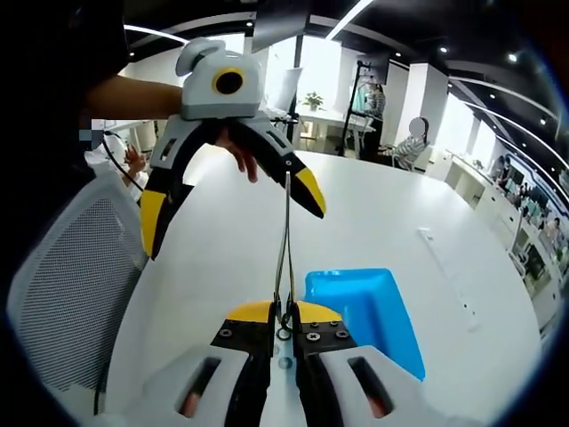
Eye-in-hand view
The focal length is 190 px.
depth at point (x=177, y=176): 0.134 meters
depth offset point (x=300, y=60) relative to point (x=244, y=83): 0.569 meters
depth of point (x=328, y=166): 0.630 meters
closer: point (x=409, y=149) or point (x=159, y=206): Point (x=159, y=206)
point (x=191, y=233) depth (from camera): 0.312 meters
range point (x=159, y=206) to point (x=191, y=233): 0.217 meters
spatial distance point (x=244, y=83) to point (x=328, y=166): 0.538 meters
